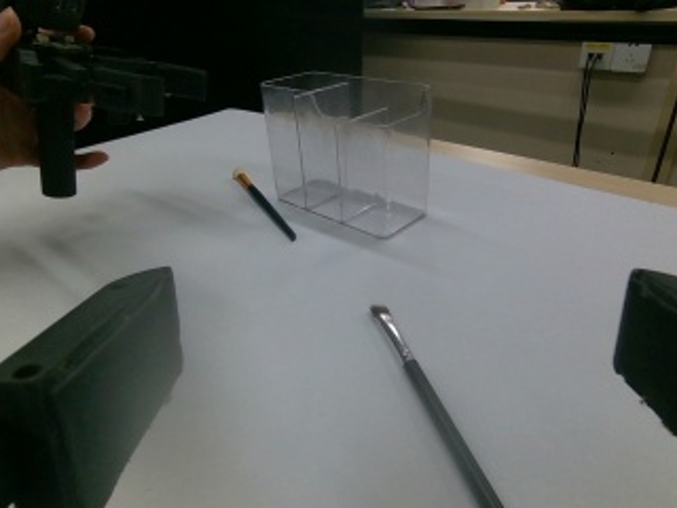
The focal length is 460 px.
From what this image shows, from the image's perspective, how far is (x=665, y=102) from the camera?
1.217 metres

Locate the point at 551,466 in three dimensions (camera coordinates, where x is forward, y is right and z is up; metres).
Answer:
(0.174, 0.082, -0.082)

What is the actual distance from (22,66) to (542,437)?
12.90 inches

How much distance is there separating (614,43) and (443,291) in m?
1.299

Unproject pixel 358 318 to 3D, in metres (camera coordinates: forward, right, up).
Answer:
(0.262, 0.012, -0.037)

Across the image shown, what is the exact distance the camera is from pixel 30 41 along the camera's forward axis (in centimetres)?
30.6

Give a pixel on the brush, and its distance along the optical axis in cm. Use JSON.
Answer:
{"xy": [436, 409], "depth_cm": 19.6}

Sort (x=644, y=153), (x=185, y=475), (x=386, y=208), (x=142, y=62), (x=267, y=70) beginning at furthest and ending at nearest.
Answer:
1. (x=644, y=153)
2. (x=267, y=70)
3. (x=142, y=62)
4. (x=386, y=208)
5. (x=185, y=475)

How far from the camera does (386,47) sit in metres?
1.671

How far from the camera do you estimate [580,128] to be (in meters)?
1.344

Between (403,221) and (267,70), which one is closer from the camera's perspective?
(403,221)

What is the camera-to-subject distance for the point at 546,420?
0.192 meters

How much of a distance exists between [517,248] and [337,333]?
0.145 m

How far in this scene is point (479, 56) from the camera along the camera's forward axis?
4.812 ft

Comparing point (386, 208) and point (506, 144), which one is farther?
point (506, 144)

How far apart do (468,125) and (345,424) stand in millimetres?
1552

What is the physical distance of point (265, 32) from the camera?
1131 mm

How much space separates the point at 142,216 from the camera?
403mm
